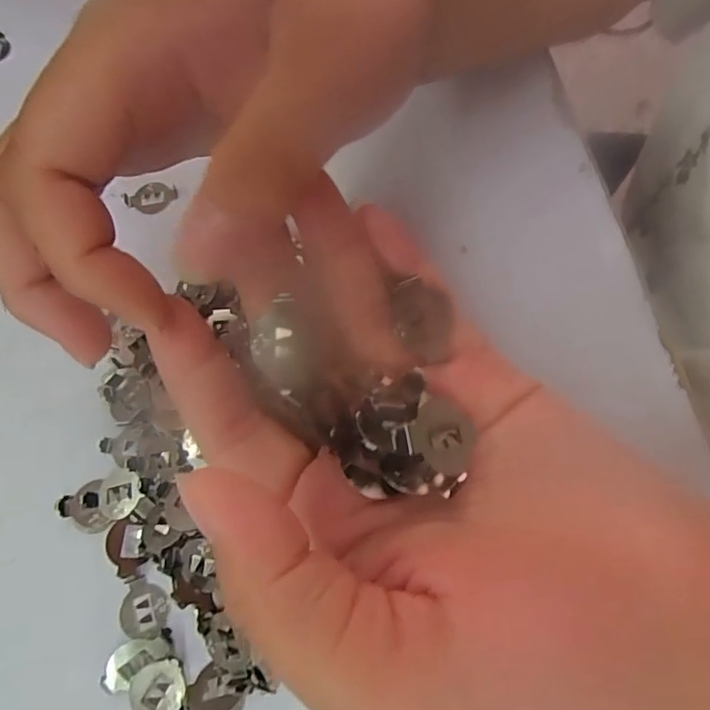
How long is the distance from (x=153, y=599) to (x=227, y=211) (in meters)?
0.140

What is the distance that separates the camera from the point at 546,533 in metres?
0.108

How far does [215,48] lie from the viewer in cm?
11.2

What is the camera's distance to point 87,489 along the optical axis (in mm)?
196

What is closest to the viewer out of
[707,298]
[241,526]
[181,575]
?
[241,526]

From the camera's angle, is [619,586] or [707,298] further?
[707,298]

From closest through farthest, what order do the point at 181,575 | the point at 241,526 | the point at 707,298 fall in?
the point at 241,526 < the point at 181,575 < the point at 707,298

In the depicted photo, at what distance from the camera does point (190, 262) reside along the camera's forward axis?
0.111 metres

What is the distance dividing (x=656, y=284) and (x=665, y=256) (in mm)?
16

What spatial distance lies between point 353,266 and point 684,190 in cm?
17.8

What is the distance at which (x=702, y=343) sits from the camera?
0.744ft

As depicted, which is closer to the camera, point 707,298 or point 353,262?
point 353,262

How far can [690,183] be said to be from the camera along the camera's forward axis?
22.6 cm

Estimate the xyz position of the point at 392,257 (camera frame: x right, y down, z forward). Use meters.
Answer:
(0.010, -0.025, 0.137)

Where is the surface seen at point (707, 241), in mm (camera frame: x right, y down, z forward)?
(144, -47, 223)

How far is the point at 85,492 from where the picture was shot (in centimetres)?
19.3

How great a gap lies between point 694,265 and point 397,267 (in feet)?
0.531

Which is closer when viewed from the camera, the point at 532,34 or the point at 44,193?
the point at 44,193

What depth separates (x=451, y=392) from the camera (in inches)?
5.22

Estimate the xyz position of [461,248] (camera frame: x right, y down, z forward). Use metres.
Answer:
(0.044, -0.044, 0.223)

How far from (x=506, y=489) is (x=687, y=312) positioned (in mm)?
169

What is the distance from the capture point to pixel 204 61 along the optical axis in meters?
0.112

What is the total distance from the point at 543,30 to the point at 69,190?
22.4cm
